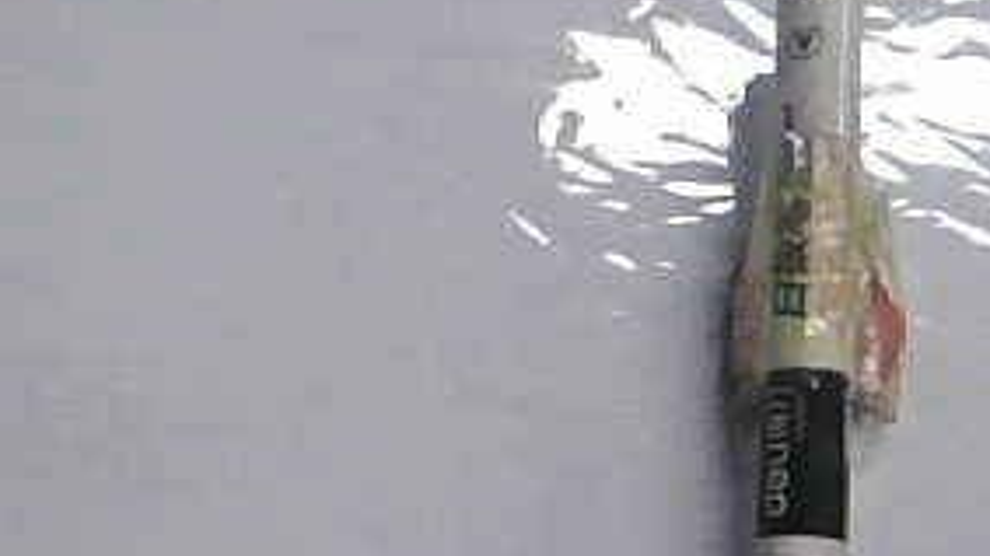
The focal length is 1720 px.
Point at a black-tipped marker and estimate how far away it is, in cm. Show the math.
Pixel: (809, 333)
Endpoints: (756, 327), (854, 329)
Apparent size = √((854 − 756)² + (329 − 327)²) = 98 px
True size ≈ 1.6 cm
Depth = focal length × true size / apparent size = 1720 × 1.6 / 98 = 28.1 cm
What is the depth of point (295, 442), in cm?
30.4
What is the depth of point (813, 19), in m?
0.296
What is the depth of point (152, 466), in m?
0.303
